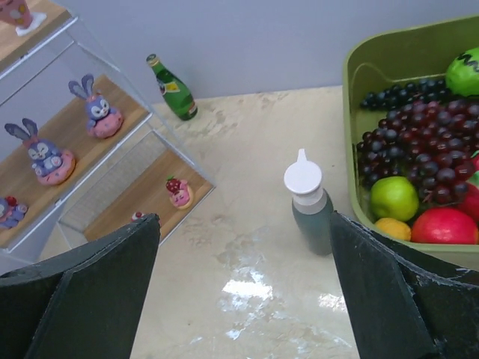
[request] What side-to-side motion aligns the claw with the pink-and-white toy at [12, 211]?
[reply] For the pink-and-white toy at [12, 211]: 324 mm to the left.
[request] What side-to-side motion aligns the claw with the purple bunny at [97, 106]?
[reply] For the purple bunny at [97, 106]: 207 mm to the left.
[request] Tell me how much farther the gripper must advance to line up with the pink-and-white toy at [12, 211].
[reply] It's 148 mm.
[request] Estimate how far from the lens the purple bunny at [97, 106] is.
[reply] 412 mm, roughly.
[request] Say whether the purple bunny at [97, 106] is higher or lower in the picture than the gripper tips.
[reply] The purple bunny at [97, 106] is higher in the picture.
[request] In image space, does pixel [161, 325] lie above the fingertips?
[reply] No.
